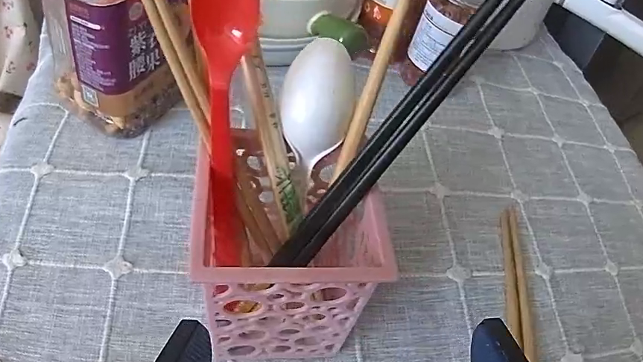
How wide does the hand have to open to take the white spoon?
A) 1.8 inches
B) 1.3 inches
B) 1.3 inches

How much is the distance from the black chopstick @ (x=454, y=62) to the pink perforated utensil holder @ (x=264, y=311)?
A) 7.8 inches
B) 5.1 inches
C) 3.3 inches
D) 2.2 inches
B) 5.1 inches

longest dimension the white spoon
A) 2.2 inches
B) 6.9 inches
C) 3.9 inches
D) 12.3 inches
A) 2.2 inches

